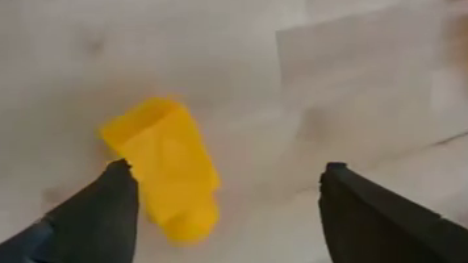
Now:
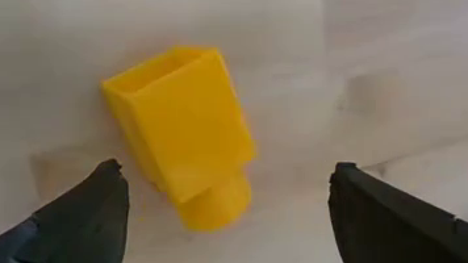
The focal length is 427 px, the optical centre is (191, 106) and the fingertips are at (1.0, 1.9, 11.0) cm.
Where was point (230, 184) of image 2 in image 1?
[201, 207]
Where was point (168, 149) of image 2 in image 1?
[149, 183]
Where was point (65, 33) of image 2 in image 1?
[66, 94]
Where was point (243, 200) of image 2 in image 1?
[213, 219]
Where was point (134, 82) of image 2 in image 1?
[122, 131]
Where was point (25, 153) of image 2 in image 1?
[38, 189]
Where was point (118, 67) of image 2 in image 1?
[110, 116]
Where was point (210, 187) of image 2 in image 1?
[185, 210]
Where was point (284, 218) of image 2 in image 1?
[252, 230]
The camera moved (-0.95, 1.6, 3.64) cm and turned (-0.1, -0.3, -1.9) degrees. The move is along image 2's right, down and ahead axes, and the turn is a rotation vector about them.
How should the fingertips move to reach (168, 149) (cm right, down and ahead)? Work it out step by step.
Same point in image 1: (149, 183)
Lens distortion: small
Without the rotation = (149, 183) rotated by (0.1, 0.3, 1.9) degrees = (149, 181)
Disparity in y = 181 - 149 = 32 px
Pixels from centre = 181 - 106 = 75 px
Depth = (focal length * move down - pixels from centre * move ahead) / disparity = (427 * 1.6 - 75 * 3.64) / 32 = (683.2 - 273) / 32 = 410.2 / 32 = 12.8 cm
Right of the camera = (x - centre x) * depth / focal length = (168 - 191) * 12.8 / 427 = -0.7 cm
Down from the camera = (y - centre y) * depth / focal length = (149 - 106) * 12.8 / 427 = 1.3 cm
Offset = (right, down, depth) - fingertips = (-0.7, 1.3, 12.8) - (1.0, 1.9, 11.0) = (-1.7, -0.6, 1.8) cm
Between the fingers? no
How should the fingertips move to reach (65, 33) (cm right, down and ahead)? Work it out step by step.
Same point in image 1: (66, 94)
Lens distortion: small
Without the rotation = (66, 94) rotated by (0.1, 0.3, 1.9) degrees = (69, 89)
Disparity in y = 89 - 33 = 56 px
Pixels from centre = 89 - 106 = -17 px
Depth = (focal length * move down - pixels from centre * move ahead) / disparity = (427 * 1.6 - (-17) * 3.64) / 56 = (683.2 - (-61.88)) / 56 = 745.08 / 56 = 13.3 cm
Right of the camera = (x - centre x) * depth / focal length = (65 - 191) * 13.3 / 427 = -3.9 cm
Down from the camera = (y - centre y) * depth / focal length = (33 - 106) * 13.3 / 427 = -2.3 cm
Offset = (right, down, depth) - fingertips = (-3.9, -2.3, 13.3) - (1.0, 1.9, 11.0) = (-4.9, -4.2, 2.3) cm
Between the fingers? no
